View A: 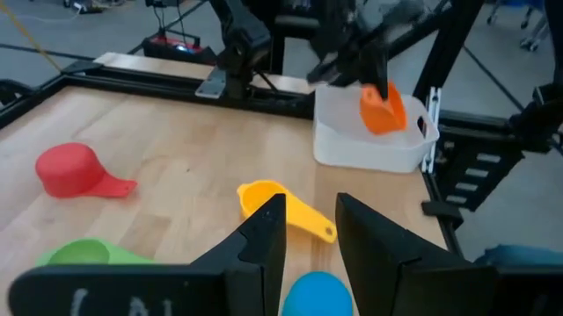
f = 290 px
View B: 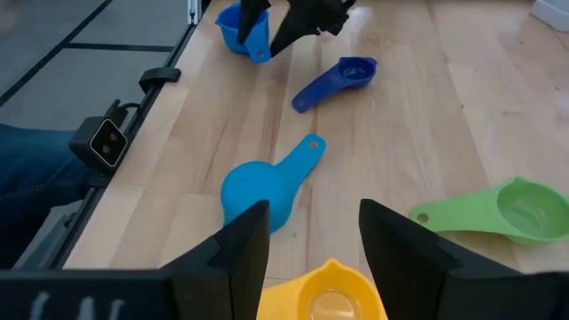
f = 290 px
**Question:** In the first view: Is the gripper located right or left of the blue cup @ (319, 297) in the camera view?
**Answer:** Left.

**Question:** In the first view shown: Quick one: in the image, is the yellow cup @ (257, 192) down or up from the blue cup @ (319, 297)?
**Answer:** Up.

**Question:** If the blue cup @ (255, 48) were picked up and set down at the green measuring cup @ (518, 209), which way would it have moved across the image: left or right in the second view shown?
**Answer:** Right.

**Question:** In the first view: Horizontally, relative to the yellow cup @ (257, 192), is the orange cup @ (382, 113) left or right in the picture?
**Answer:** Right.

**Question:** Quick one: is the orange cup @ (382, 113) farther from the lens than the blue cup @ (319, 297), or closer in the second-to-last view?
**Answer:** Farther.

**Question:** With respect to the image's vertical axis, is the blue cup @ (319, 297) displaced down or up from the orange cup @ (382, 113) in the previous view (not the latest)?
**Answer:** Down.

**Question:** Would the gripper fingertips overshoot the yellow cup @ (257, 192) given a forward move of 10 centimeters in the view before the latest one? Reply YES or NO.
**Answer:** NO.

